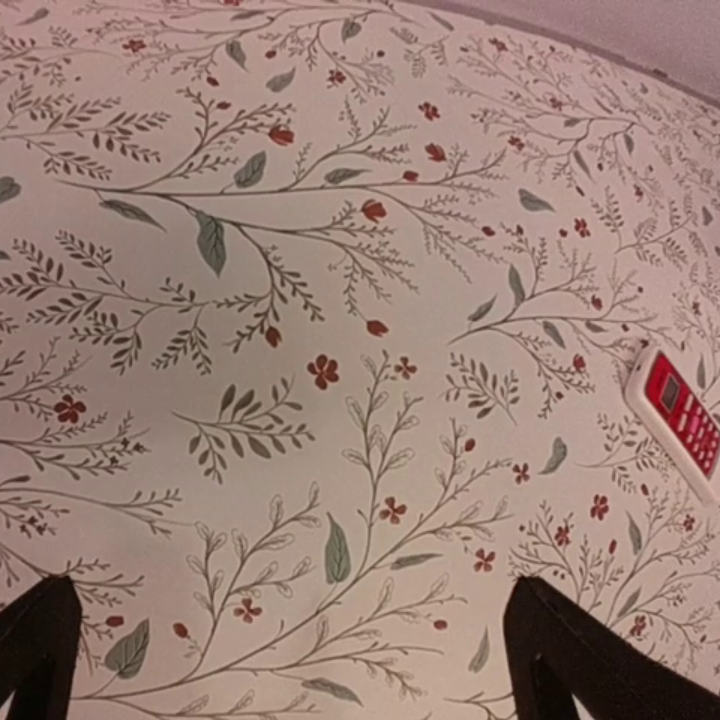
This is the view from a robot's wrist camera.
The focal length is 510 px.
[request] Camera-to-remote range? Tell me briefly.
[reply] Around 28.6 cm.
[request] Does the remote lie on the left-hand or right-hand side of the gripper? Answer in a sentence.
[reply] For the remote, it's right.
